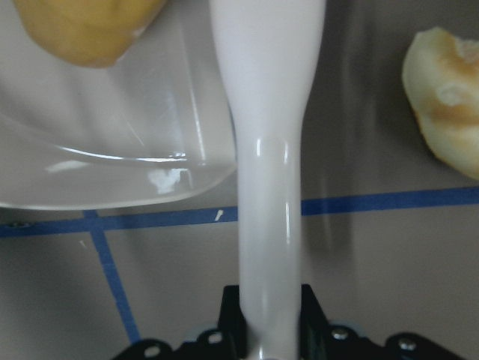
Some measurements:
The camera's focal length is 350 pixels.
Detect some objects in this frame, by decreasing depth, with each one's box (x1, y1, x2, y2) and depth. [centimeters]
- clear plastic bowl: [0, 0, 236, 209]; 18.4 cm
- yellow food item: [13, 0, 166, 68]; 14.8 cm
- bread roll: [402, 27, 479, 179]; 13.5 cm

